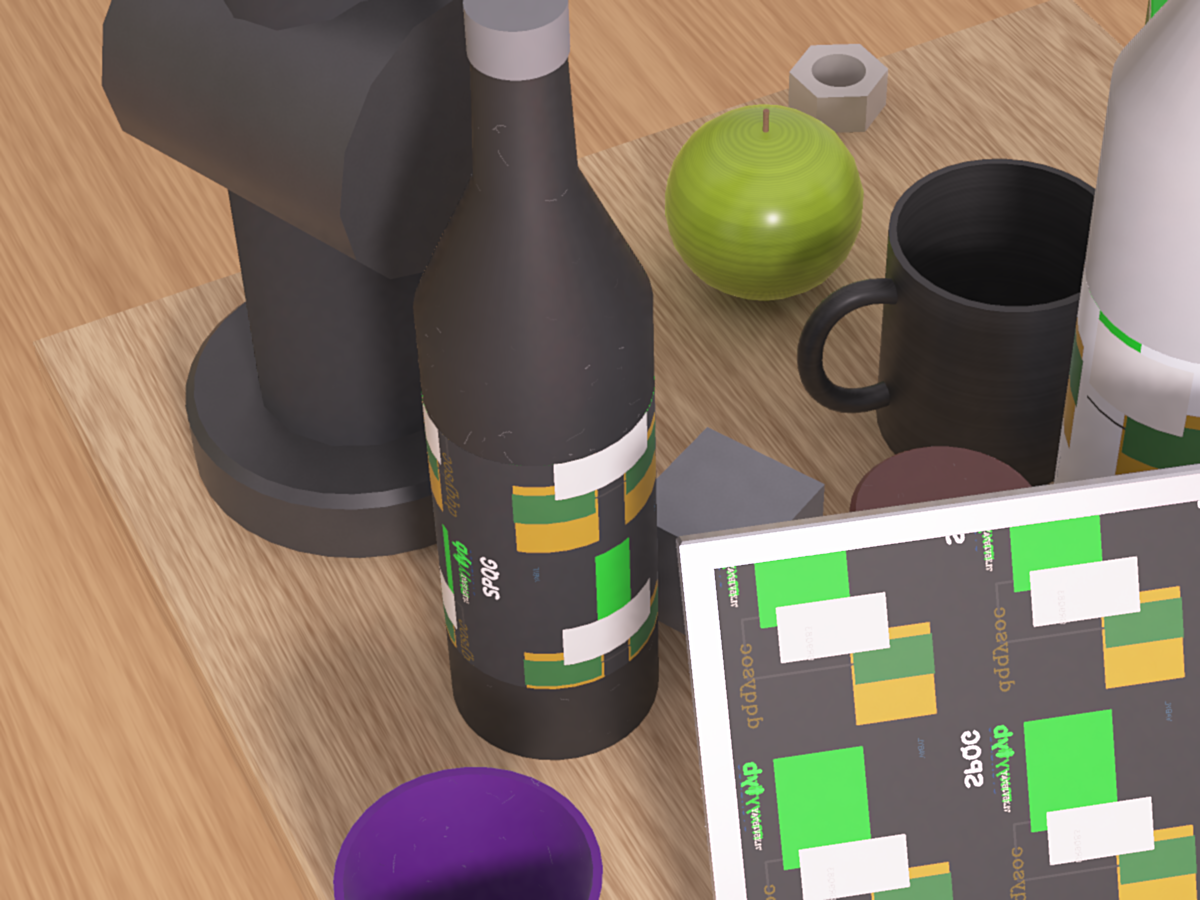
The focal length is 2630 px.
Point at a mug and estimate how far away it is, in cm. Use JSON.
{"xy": [962, 344], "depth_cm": 97.2}
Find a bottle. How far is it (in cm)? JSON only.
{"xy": [539, 416], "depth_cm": 81.5}
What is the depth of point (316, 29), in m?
0.868
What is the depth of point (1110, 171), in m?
0.834
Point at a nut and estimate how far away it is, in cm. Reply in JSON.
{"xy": [839, 86], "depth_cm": 120.3}
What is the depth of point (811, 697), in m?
0.783
